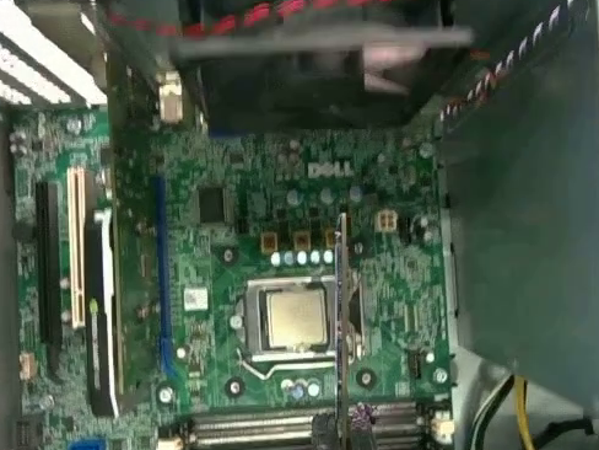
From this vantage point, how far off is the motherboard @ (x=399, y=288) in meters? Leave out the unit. 0.282
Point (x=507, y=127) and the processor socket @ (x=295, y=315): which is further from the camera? processor socket @ (x=295, y=315)
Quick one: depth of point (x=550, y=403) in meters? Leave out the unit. 0.288
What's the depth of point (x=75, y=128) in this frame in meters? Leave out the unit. 0.284
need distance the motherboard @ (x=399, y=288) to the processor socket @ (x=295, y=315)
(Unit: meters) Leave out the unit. 0.063
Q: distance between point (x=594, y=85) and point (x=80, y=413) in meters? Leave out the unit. 0.289
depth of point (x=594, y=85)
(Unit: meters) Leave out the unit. 0.151
